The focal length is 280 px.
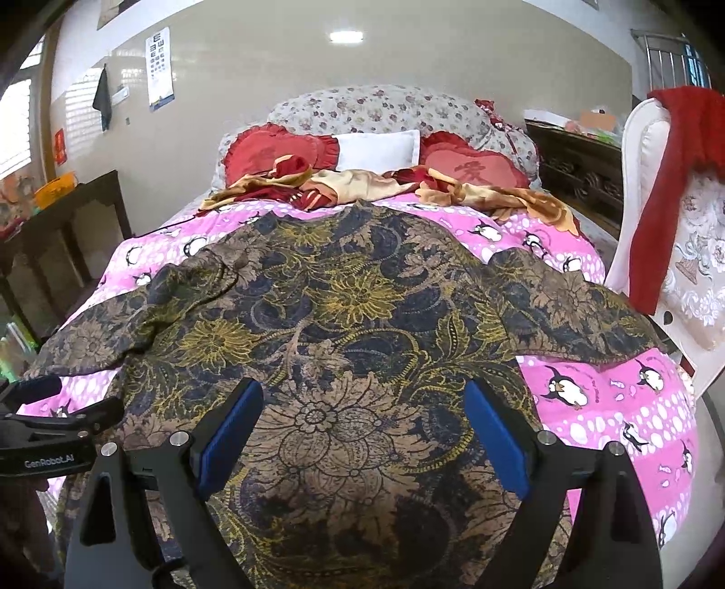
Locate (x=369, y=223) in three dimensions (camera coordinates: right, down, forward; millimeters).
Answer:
(8, -110, 366)

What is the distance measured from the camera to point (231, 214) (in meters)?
0.45

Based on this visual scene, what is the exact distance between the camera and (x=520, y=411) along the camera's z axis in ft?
0.62

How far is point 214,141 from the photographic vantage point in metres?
1.07

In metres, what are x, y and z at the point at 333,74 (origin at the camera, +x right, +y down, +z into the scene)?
(-0.132, -1.007, 0.909)

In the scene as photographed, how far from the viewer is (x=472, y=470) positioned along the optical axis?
0.16 metres

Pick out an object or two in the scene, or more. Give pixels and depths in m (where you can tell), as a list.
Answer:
- crumpled red-and-tan blanket [358, 184]: 0.490 m
- white chair [699, 260]
- white pillow [379, 147]: 0.815 m

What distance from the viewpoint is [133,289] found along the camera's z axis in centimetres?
32.7

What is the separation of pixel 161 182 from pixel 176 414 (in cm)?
160.6

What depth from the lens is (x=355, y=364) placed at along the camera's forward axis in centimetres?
24.1

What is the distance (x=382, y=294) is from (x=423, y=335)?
0.07 meters

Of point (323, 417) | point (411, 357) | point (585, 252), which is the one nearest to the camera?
point (323, 417)

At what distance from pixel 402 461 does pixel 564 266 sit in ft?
1.62

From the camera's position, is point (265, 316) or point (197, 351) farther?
point (265, 316)

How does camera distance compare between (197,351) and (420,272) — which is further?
(420,272)

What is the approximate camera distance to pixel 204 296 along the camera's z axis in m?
0.33

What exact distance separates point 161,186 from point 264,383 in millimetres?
1628

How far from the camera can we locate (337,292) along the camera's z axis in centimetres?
31.0
